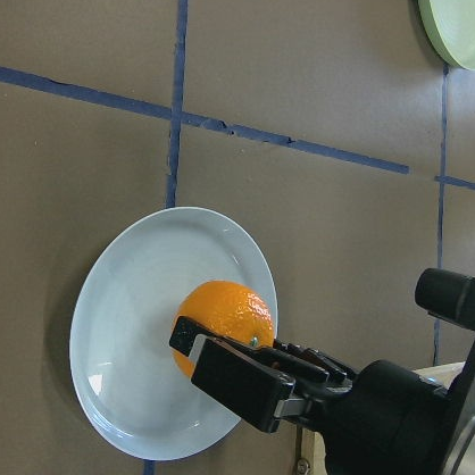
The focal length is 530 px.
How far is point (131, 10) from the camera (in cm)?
39.8
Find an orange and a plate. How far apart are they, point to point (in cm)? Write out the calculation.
Orange: at (225, 307), depth ≈ 37.3 cm
Plate: at (147, 409), depth ≈ 39.5 cm
Offset in the image plane ≈ 9.9 cm
Depth offset = 39.5 - 37.3 = 2.2 cm
Straight-line distance = √(offset in the image plane² + depth offset²) = √(9.9² + 2.2²) = 10.1 cm
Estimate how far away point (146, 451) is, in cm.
38.1
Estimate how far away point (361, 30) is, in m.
0.567
